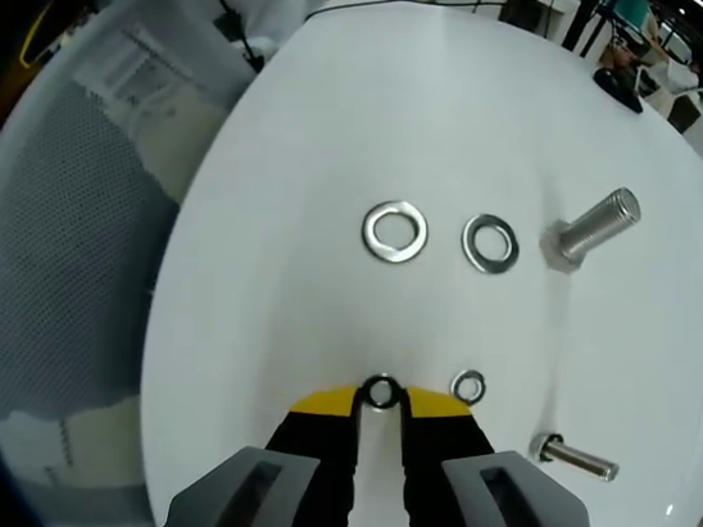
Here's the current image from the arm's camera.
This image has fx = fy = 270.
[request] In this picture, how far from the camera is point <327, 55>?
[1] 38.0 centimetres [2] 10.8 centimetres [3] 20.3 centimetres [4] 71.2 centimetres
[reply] [3]
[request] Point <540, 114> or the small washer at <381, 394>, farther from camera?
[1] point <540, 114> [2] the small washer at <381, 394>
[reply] [1]
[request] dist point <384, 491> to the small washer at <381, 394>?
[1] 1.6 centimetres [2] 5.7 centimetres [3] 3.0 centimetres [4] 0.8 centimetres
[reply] [2]
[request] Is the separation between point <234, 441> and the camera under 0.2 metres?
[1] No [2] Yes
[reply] [2]
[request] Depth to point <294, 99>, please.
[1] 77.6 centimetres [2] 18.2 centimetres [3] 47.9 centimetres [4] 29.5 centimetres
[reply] [2]
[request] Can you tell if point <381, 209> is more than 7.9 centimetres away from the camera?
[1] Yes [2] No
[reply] [1]
